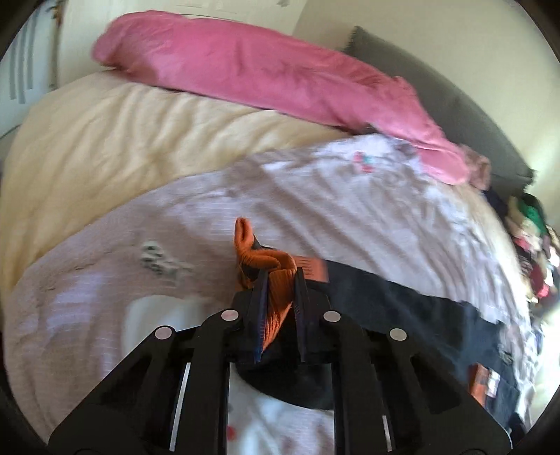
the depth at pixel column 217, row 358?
5.2 centimeters
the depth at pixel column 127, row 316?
10.9 centimeters
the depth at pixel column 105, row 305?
10.8 centimeters
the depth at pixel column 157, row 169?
22.2 centimeters
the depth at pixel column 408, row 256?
24.6 centimeters
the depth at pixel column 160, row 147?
24.8 centimeters
